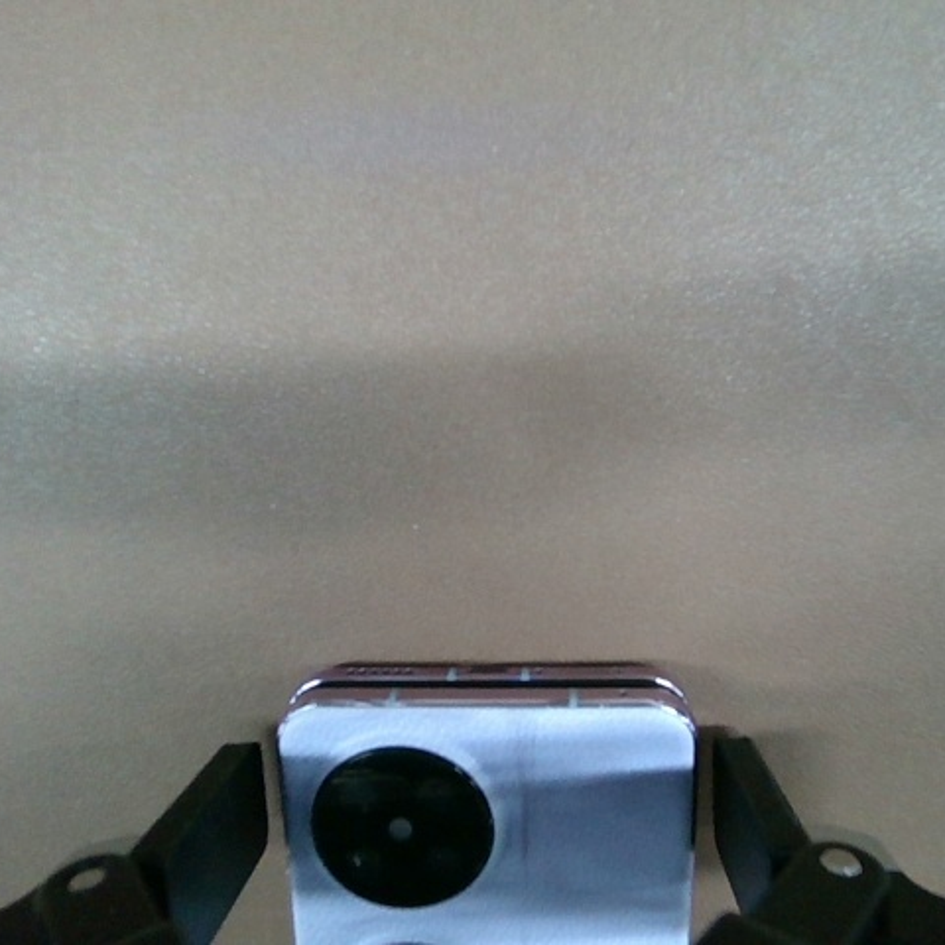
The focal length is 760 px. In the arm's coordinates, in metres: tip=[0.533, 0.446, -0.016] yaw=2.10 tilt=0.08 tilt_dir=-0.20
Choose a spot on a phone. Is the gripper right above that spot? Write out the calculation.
Phone: at (491, 808)
Spot straight below the gripper: (490, 752)
Error right in the image ≈ 0.004 m
Error up in the image ≈ 0.006 m (measured in the arm's xy plane; from this camera angle, the point appears below the landing spot)
Image right, in the arm's axes = (cos(yaw), sin(yaw)) = (cos(2.10), sin(2.10)) = (-0.505, 0.863)
Image up, in the arm's axes = (-sin(yaw), cos(yaw)) = (-0.863, -0.505)
Move = error right · image right + error up · image up = 0.004 · (-0.505, 0.863) + 0.006 · (-0.863, -0.505) = (-0.007, 0.000) m
Goal = tip + move = (0.533, 0.446) + (-0.007, 0.000) = (0.526, 0.446) m
Distance to move = √((-0.007)² + 0.000²) = 0.007 m
Lined up (within 0.02 m)? 0.007 < 0.02, so yes
